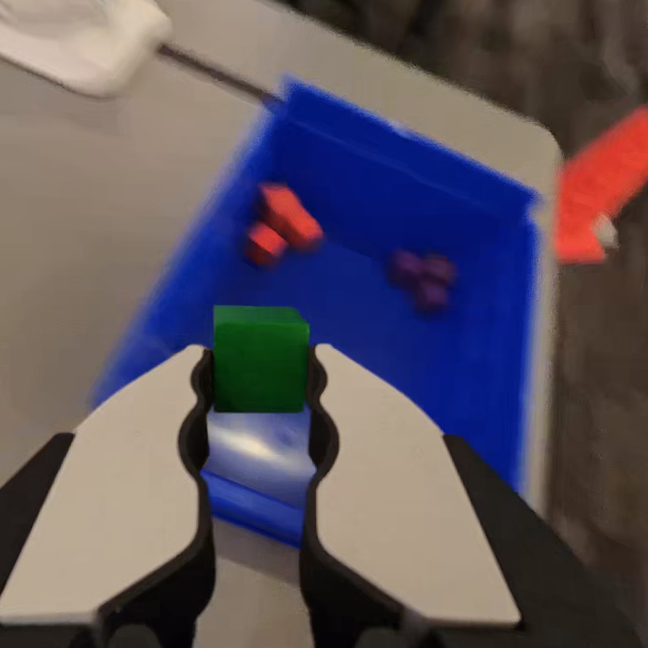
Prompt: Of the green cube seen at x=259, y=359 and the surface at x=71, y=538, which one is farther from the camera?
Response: green cube seen at x=259, y=359

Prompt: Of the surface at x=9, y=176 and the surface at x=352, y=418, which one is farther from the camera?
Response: surface at x=9, y=176

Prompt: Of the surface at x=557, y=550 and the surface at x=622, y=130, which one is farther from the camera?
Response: surface at x=622, y=130

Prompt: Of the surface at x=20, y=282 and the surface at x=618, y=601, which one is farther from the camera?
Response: surface at x=618, y=601

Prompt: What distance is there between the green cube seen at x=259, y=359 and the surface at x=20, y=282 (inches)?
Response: 11.0

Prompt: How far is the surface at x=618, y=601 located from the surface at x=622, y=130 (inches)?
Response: 51.7

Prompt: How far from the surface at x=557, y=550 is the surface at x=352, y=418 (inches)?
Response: 1.6

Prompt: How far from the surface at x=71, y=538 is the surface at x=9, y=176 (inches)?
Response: 15.4

